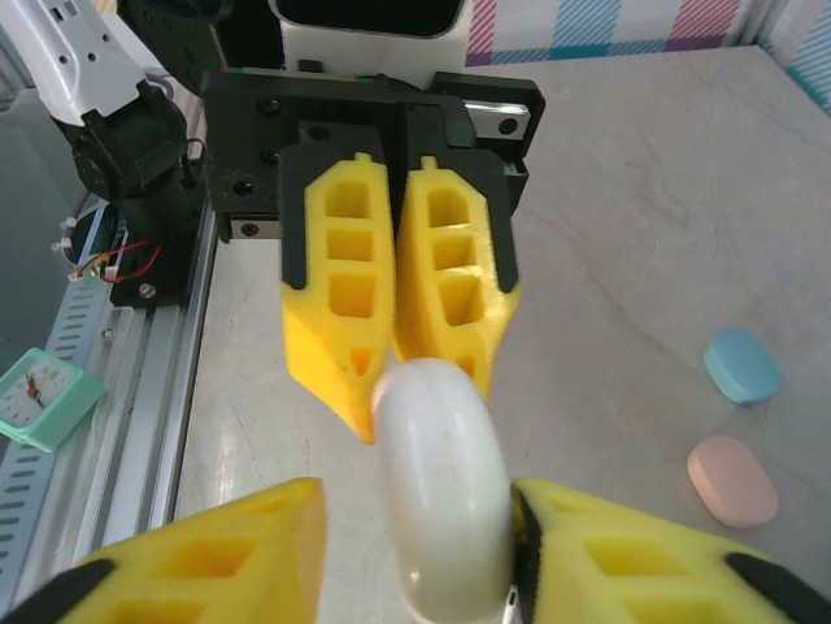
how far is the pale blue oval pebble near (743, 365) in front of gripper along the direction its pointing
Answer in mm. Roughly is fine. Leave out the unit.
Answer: 261
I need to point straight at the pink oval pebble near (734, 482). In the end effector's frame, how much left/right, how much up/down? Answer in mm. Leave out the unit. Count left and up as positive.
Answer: [-213, -176]
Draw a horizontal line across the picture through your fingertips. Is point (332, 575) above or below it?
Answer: below
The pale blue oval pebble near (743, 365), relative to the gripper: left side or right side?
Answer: right
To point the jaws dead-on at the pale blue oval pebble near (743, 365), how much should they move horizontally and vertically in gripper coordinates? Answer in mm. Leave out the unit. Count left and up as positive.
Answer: [-251, -133]
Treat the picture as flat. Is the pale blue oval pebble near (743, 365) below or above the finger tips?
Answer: above
